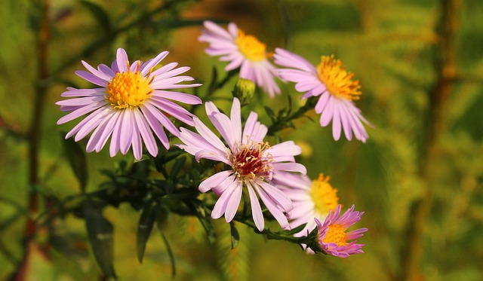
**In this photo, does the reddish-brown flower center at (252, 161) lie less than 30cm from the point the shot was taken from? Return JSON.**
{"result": true}

